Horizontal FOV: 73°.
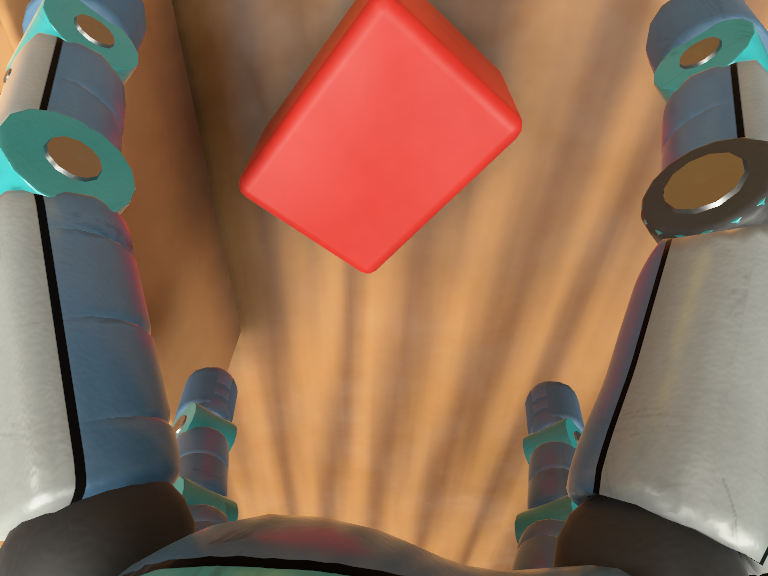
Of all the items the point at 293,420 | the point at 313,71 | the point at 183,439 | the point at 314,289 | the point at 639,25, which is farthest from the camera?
the point at 293,420

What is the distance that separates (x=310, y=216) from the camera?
0.179 meters

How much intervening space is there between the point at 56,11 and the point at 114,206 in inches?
1.34

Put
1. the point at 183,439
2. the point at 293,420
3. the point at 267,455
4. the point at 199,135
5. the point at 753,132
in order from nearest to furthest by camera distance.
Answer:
1. the point at 753,132
2. the point at 183,439
3. the point at 199,135
4. the point at 293,420
5. the point at 267,455

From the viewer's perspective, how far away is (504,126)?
0.157 meters

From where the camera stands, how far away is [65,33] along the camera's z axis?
71 mm

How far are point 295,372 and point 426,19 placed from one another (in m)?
0.215

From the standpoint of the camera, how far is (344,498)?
1.333ft

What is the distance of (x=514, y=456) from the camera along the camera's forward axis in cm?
36.1

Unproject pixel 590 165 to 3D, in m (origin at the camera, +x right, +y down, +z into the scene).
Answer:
(0.087, -0.052, 0.218)

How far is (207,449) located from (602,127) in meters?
0.186

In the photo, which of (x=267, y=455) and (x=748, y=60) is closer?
(x=748, y=60)

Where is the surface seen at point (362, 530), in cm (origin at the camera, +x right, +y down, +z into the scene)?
(-0.2, 1.8, 3.8)

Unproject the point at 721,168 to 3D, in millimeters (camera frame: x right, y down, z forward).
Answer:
(38, -14, 58)

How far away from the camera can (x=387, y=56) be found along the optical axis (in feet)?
0.474

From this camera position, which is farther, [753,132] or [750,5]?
[750,5]

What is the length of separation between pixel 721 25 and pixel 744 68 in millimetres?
12

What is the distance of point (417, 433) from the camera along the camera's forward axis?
34.7 cm

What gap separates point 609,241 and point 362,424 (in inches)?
7.57

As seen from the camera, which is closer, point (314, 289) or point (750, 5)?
point (750, 5)

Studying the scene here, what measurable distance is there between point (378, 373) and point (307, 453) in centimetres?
10.2

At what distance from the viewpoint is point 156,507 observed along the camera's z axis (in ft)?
0.151

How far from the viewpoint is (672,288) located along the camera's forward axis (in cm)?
5.4
